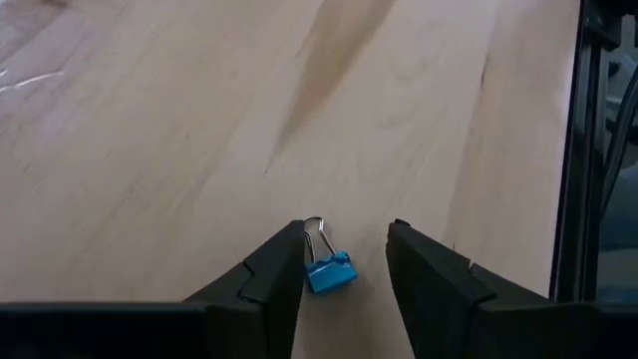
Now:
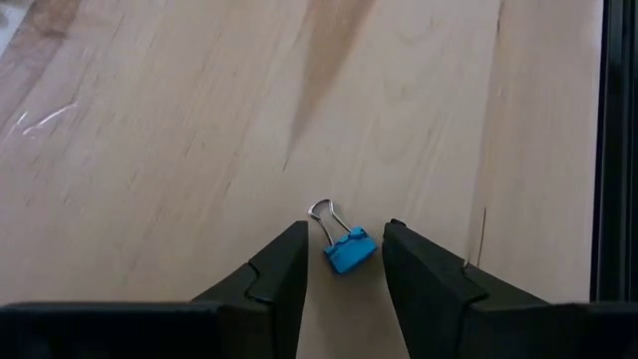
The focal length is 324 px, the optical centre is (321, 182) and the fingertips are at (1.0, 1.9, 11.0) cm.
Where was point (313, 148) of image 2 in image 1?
[297, 161]
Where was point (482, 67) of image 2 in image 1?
[465, 111]
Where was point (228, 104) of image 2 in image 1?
[219, 103]
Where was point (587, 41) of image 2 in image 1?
[557, 107]
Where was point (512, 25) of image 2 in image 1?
[494, 82]
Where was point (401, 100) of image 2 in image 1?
[387, 127]
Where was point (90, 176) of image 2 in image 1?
[60, 149]
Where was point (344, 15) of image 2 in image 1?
[344, 41]
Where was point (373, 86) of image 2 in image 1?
[363, 110]
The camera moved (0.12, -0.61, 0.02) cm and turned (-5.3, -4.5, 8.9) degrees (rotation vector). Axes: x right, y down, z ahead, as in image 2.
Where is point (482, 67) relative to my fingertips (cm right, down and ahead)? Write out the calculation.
Match in image 1: (465, 111)
Lens distortion: small, but the point shifts too little to triangulate reliably
Estimated depth ~ 13.6 cm
Right of the camera ~ 6.9 cm
Down from the camera ~ -4.9 cm
From the fingertips = (right, down, depth) - fingertips = (6.9, -4.9, 13.6) - (1.0, 1.9, 11.0) = (5.9, -6.8, 2.6) cm
If I closed now, would that point be between the fingertips? no
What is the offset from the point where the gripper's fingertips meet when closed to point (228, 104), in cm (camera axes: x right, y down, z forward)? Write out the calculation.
Match in image 1: (219, 103)
Lens distortion: small
With the camera's turn undone = (219, 103) rotated by (5.3, 4.5, -8.9) degrees = (231, 88)
Disparity in y = 88 - 104 = -16 px
Pixels from centre = 88 - 182 = -94 px
Depth = (focal length * move down - pixels from centre * move ahead) / disparity = (324 * (-0.61) - (-94) * 0.02) / (-16) = (-197.64 - (-1.88)) / (-16) = -195.76 / (-16) = 12.2 cm
Right of the camera = (x - centre x) * depth / focal length = (228 - 321) * 12.2 / 324 = -3.5 cm
Down from the camera = (y - centre y) * depth / focal length = (104 - 182) * 12.2 / 324 = -2.9 cm
From the fingertips = (right, down, depth) - fingertips = (-3.5, -2.9, 12.2) - (1.0, 1.9, 11.0) = (-4.5, -4.8, 1.2) cm
If I closed now, would that point be between the fingertips? no
